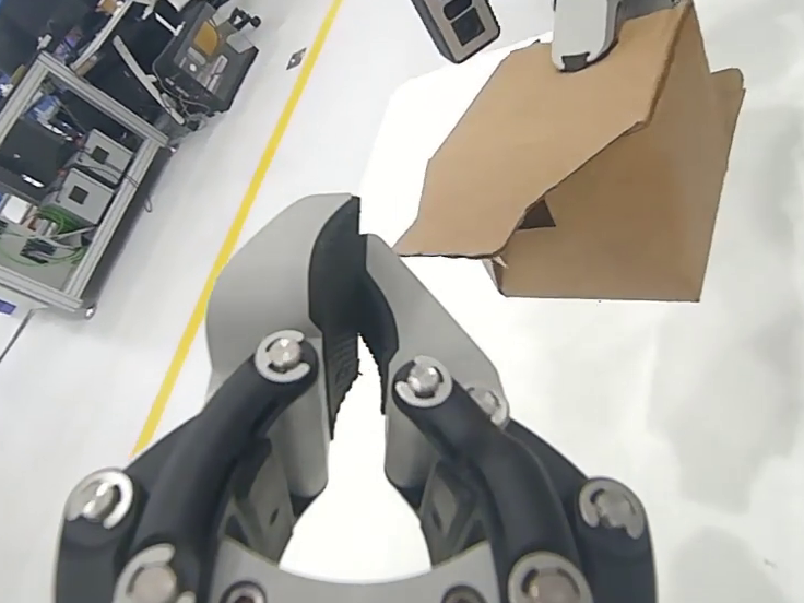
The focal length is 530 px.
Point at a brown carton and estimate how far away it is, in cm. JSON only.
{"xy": [615, 136], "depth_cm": 15.2}
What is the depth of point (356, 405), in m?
0.550
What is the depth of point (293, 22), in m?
3.023
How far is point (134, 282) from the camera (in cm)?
275.2
